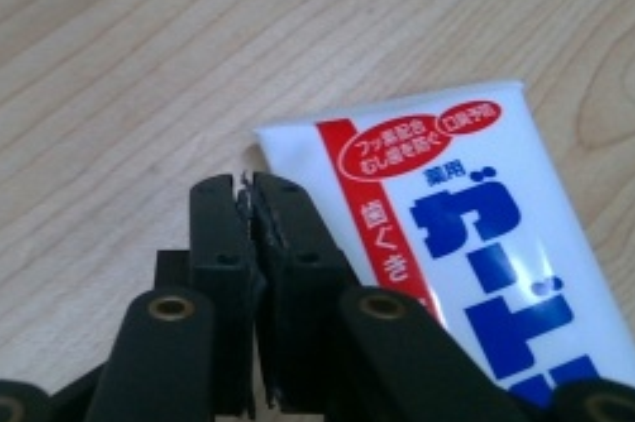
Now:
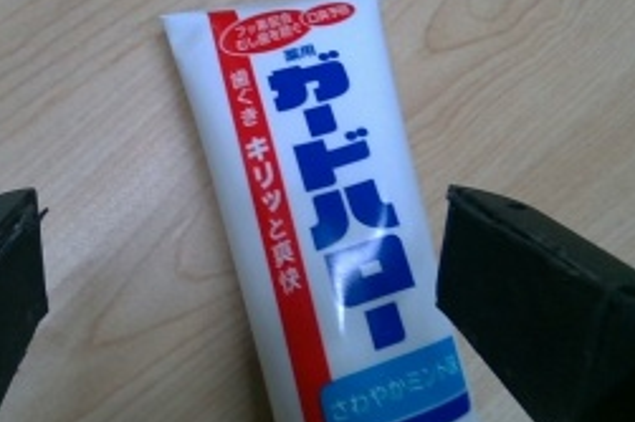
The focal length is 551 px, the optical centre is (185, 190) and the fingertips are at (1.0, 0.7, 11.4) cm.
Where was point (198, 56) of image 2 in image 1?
[312, 182]
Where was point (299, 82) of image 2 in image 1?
[452, 213]
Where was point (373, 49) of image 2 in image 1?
[537, 160]
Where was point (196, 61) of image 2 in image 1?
[310, 188]
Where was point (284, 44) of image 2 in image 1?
[422, 162]
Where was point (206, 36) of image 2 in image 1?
[318, 155]
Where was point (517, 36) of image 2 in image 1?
out of view
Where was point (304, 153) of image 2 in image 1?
[479, 315]
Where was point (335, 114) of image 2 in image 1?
[510, 259]
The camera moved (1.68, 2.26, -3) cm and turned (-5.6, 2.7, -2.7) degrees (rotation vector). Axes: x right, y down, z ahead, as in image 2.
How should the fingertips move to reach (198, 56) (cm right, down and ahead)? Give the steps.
Same point in image 1: (312, 182)
Lens distortion: small
Without the rotation = (312, 182) rotated by (5.6, -2.7, 2.7) degrees = (287, 134)
Disparity in x = 287 − 198 = 89 px
Pixels from centre = 287 − 185 = 102 px
Depth = (focal length × move right − pixels from centre × move ahead) ÷ disparity = (551 × 1.68 − 102 × (-3)) ÷ 89 = (925.68 − (-306)) ÷ 89 = 1231.68 ÷ 89 = 13.8 cm
Right of the camera = (x − centre x) × depth ÷ focal length = (198 − 185) × 13.8 ÷ 551 = 0.3 cm
Down from the camera = (y − centre y) × depth ÷ focal length = (56 − 190) × 13.8 ÷ 551 = -3.4 cm
Offset = (right, down, depth) − fingertips = (0.3, -3.4, 13.8) − (1.0, 0.7, 11.4) = (-0.7, -4.1, 2.4) cm
Is that point where the fingertips would close? no
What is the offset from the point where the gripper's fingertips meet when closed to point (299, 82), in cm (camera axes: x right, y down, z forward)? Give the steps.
Same point in image 1: (452, 213)
Lens distortion: small
Without the rotation = (452, 213) rotated by (5.6, -2.7, 2.7) degrees = (420, 171)
Disparity in x = 420 − 299 = 121 px
Pixels from centre = 420 − 185 = 235 px
Depth = (focal length × move right − pixels from centre × move ahead) ÷ disparity = (551 × 1.68 − 235 × (-3)) ÷ 121 = (925.68 − (-705)) ÷ 121 = 1630.68 ÷ 121 = 13.5 cm
Right of the camera = (x − centre x) × depth ÷ focal length = (299 − 185) × 13.5 ÷ 551 = 2.8 cm
Down from the camera = (y − centre y) × depth ÷ focal length = (82 − 190) × 13.5 ÷ 551 = -2.6 cm
Offset = (right, down, depth) − fingertips = (2.8, -2.6, 13.5) − (1.0, 0.7, 11.4) = (1.8, -3.3, 2.1) cm
Is that point where the fingertips would close? no
